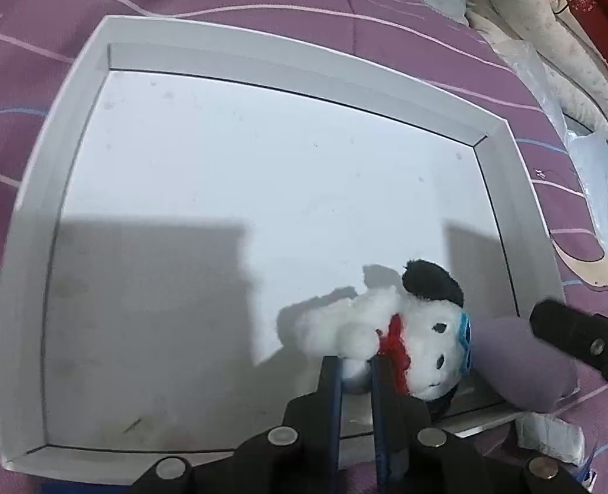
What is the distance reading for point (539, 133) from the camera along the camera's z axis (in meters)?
0.26

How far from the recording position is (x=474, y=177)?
236 millimetres

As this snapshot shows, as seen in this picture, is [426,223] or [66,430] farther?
[426,223]

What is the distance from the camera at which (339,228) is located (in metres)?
0.18

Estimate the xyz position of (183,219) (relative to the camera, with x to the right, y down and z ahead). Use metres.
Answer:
(-0.053, -0.013, 0.153)

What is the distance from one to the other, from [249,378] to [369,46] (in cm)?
21.2

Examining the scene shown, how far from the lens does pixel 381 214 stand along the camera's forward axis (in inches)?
7.59

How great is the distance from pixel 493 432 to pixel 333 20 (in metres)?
0.27

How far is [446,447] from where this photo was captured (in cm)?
7.0

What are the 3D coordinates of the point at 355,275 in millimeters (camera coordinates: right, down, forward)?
(25, 14, 173)

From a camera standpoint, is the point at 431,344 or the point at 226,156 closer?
the point at 431,344

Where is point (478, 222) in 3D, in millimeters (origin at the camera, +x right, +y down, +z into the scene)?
(114, -18, 220)

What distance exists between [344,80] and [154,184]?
120 millimetres

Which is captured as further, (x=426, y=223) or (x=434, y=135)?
(x=434, y=135)

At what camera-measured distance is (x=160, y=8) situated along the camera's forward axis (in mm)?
172

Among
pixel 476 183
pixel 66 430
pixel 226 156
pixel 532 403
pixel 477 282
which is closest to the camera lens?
pixel 66 430

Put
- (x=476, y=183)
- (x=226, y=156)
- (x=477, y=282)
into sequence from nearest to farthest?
(x=226, y=156) → (x=477, y=282) → (x=476, y=183)

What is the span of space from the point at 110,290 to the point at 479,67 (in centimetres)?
31.7

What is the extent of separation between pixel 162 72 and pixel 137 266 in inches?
4.37

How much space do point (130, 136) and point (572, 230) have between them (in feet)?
1.01

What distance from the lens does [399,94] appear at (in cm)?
20.6

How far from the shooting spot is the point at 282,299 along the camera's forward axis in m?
0.15

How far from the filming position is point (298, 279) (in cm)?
16.2
